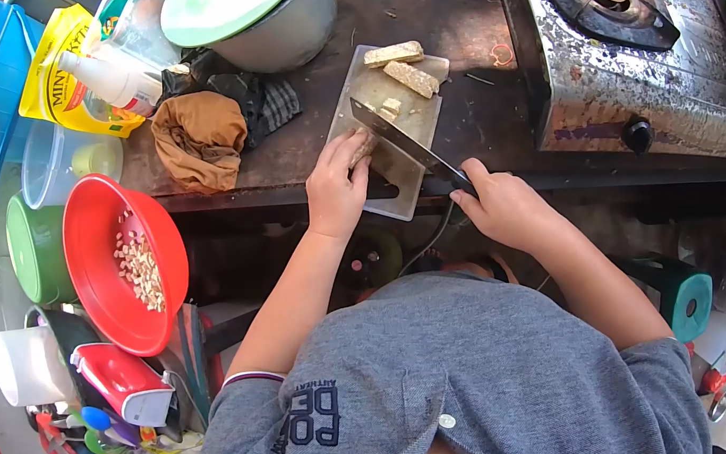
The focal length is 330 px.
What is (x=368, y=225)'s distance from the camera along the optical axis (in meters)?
1.098

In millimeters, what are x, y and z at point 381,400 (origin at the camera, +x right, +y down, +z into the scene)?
(12, 117, 197)

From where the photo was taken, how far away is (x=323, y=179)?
0.363 meters

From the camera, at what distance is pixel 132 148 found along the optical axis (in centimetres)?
53.9

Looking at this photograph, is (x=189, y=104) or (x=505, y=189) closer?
(x=505, y=189)

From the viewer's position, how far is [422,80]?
1.328 ft

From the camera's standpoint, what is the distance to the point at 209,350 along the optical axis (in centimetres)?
58.4

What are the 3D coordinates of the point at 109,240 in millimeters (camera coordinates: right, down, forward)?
(-558, 40, 560)

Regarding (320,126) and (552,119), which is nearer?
(552,119)

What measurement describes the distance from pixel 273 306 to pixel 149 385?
0.344m

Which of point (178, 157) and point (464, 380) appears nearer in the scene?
point (464, 380)

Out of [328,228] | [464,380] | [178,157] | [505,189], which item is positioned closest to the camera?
[464,380]

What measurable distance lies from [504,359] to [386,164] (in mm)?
296

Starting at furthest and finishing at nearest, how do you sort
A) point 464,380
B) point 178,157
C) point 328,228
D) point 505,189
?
point 178,157, point 328,228, point 505,189, point 464,380

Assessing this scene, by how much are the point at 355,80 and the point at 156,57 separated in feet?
1.139

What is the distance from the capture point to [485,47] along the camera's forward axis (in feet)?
1.325

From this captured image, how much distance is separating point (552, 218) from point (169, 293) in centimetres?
49.7

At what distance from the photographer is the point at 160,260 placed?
39.8 cm

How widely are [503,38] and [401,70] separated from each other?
172 millimetres

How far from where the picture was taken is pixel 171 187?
50.3cm

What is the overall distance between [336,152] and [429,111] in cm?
14.7

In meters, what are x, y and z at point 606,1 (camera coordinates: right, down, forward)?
(0.329, -0.297, 0.264)

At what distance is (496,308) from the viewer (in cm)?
23.8
